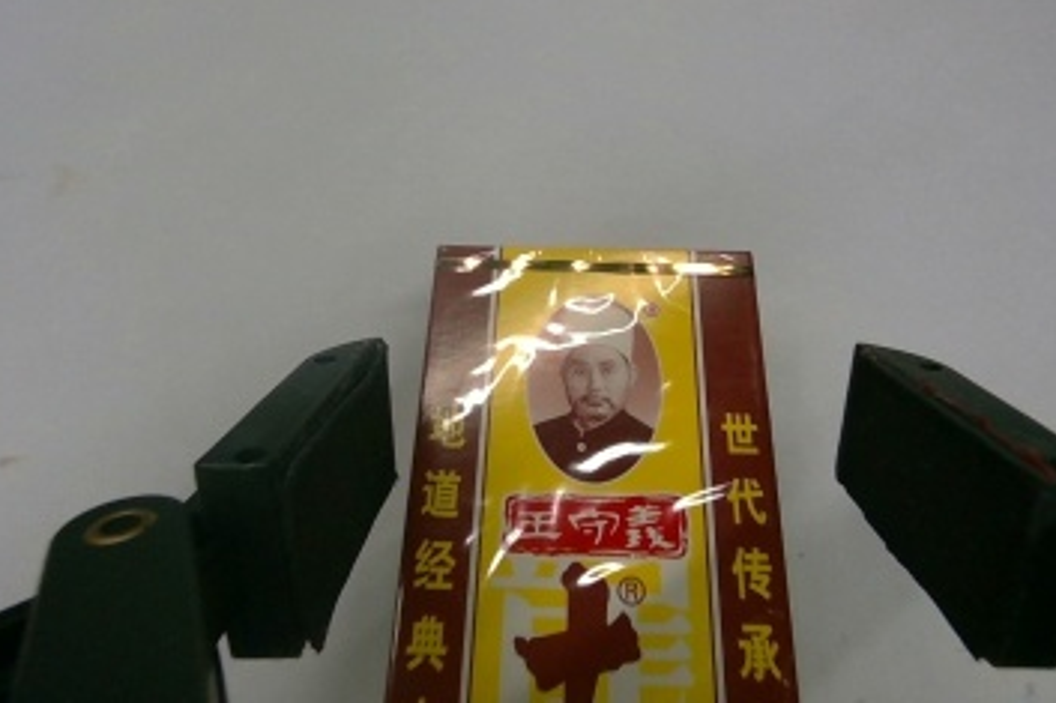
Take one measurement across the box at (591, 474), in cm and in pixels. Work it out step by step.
True span ≈ 5.8 cm
Opposite edges: (411, 474), (773, 474)
Apparent span = 773 - 411 = 362 px
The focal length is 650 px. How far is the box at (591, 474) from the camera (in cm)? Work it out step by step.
Distance = focal length * true span / apparent span = 650 * 5.8 / 362 = 10.4 cm
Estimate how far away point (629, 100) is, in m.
0.17
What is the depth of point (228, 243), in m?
0.15
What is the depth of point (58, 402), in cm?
13.4
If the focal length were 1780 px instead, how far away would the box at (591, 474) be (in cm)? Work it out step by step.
Distance = focal length * true span / apparent span = 1780 * 5.8 / 362 = 28.5 cm
